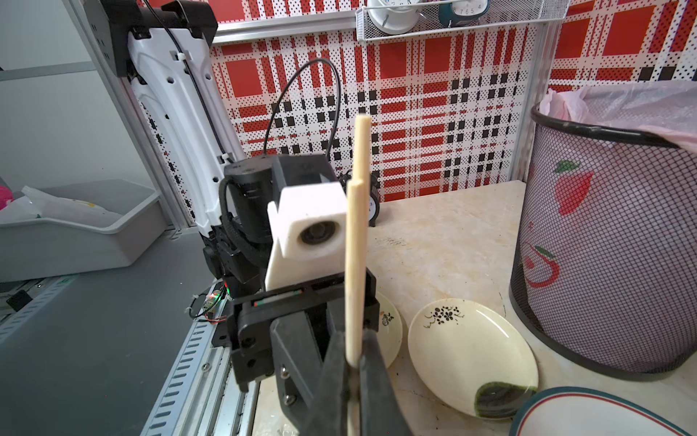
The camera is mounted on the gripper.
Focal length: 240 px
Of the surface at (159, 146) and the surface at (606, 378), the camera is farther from the surface at (159, 146).
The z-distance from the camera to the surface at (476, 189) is 72.9 cm.
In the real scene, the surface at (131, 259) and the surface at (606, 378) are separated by 85.3 cm, point to point.
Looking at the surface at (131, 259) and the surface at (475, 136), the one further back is the surface at (475, 136).
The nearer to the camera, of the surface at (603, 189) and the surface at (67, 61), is the surface at (603, 189).
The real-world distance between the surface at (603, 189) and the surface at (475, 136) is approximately 54.9 cm.
